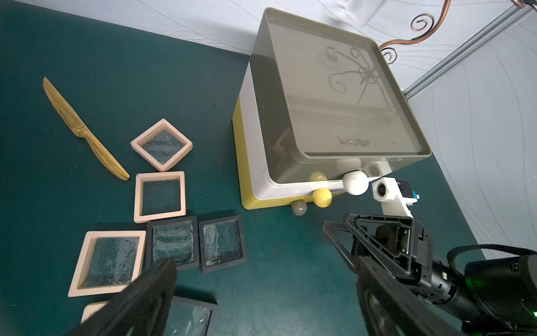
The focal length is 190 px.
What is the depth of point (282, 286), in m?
0.314
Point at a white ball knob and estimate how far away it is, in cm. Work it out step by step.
Location: (355, 179)
Edges: (343, 185), (368, 180)
Size in pixels = √((368 - 343)² + (185 - 180)²) = 25 px
Actual size ≈ 2.8 cm
Distance from the camera = focal length × actual size / size in pixels = 190 × 2.8 / 25 = 21.3 cm
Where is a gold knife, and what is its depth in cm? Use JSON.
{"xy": [60, 104], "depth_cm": 30.5}
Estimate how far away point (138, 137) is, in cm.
31.9
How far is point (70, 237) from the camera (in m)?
0.251
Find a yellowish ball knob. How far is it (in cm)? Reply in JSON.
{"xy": [321, 194], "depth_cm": 27.1}
